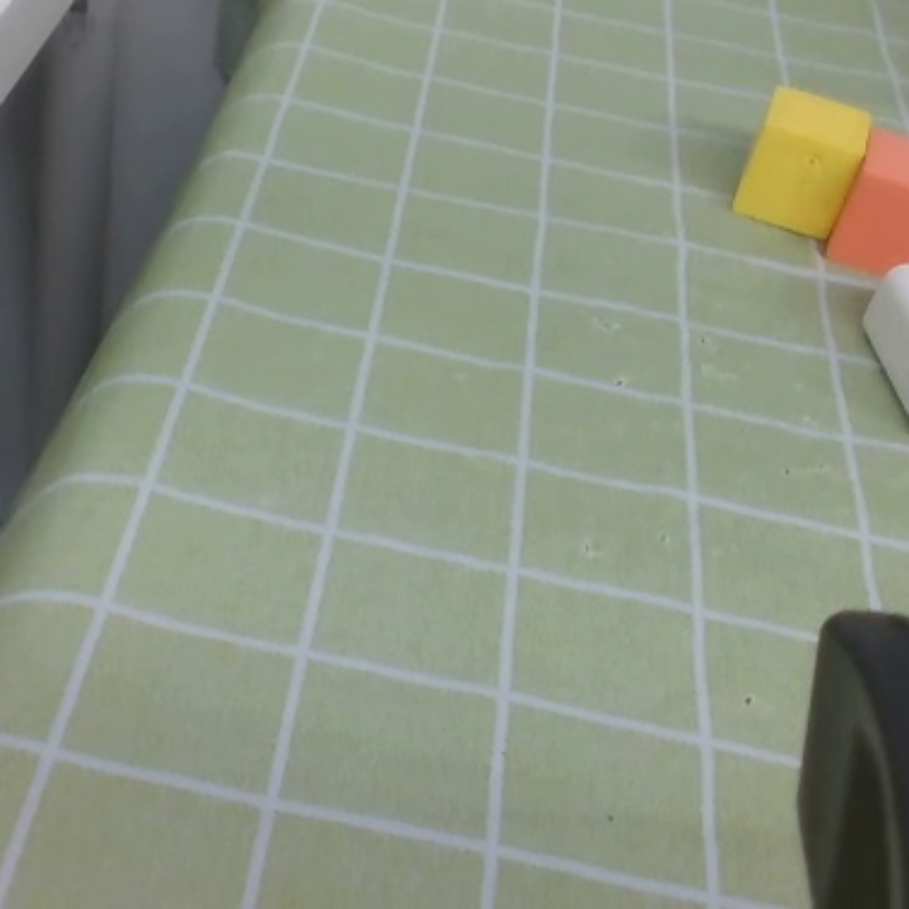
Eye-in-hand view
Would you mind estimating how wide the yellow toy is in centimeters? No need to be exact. 3 cm.
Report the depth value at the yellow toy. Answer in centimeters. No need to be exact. 50 cm.
